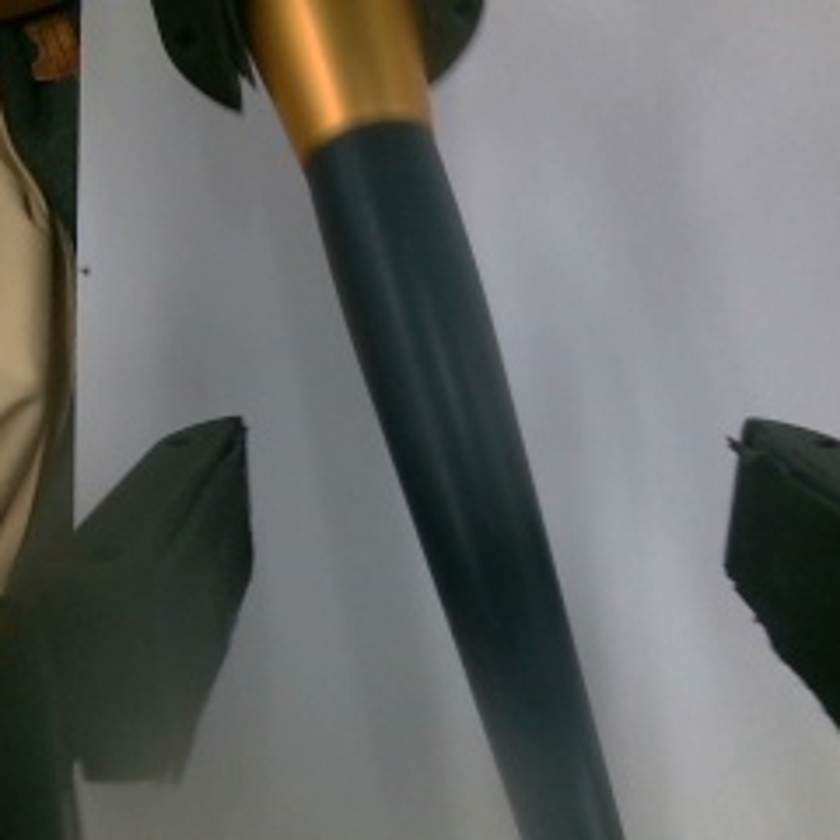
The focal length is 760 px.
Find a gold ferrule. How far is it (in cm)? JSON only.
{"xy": [337, 50], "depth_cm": 8.7}
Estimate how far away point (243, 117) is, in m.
0.178
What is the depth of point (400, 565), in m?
0.172
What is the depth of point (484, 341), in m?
0.087
